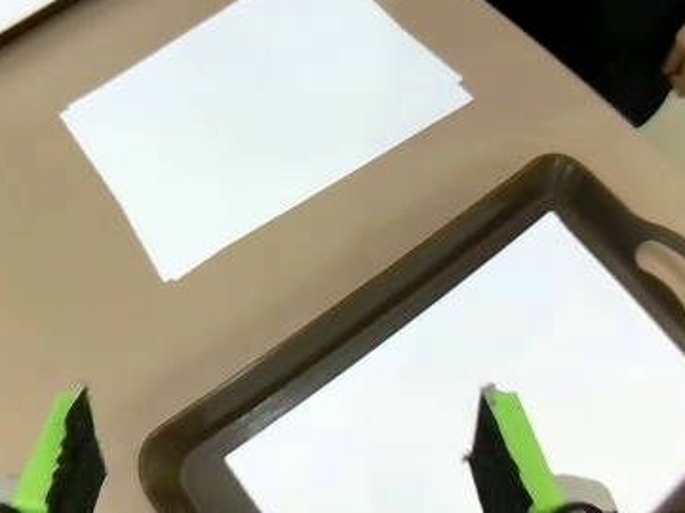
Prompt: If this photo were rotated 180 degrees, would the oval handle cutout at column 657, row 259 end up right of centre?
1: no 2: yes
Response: 1

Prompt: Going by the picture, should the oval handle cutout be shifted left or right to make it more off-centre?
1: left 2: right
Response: 2

